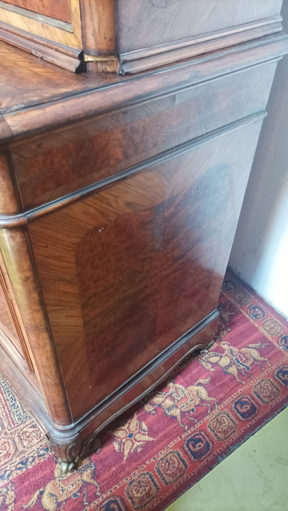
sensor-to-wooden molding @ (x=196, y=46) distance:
1078 millimetres.
